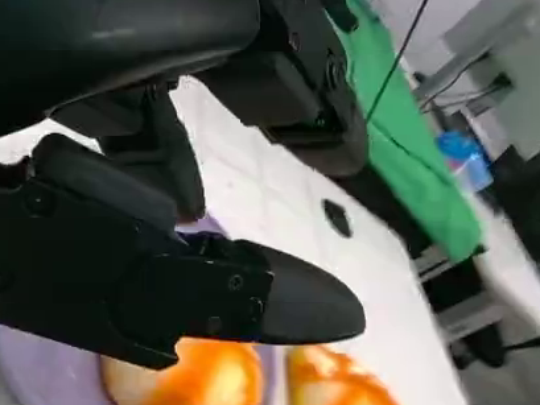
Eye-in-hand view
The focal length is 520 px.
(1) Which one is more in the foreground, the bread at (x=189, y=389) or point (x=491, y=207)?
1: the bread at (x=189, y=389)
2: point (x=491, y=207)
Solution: 1
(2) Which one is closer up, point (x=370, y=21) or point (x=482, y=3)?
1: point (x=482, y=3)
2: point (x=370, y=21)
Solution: 2
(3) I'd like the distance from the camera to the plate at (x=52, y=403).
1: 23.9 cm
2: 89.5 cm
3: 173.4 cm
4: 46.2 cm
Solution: 1
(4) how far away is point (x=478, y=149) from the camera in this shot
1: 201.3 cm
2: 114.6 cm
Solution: 2
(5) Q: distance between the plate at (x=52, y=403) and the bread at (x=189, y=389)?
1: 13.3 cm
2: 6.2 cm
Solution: 2
